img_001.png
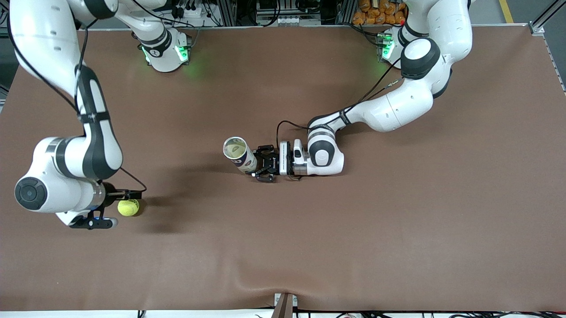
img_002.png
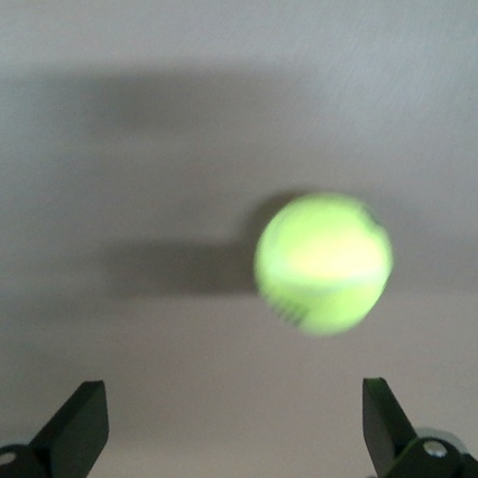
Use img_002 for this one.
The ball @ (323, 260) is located 0.07m from the end effector's fingertips.
